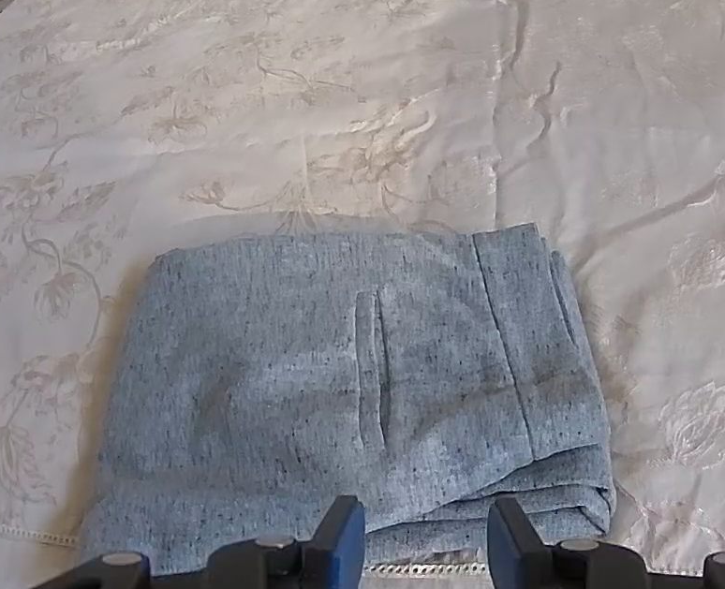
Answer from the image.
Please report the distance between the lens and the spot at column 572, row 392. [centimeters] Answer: It's roughly 33.9 cm from the lens.
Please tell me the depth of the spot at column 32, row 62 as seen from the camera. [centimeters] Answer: 88.4 cm, roughly.
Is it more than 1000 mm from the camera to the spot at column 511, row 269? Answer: no
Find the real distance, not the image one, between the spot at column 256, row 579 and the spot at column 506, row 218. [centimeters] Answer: The distance is about 44.3 cm.
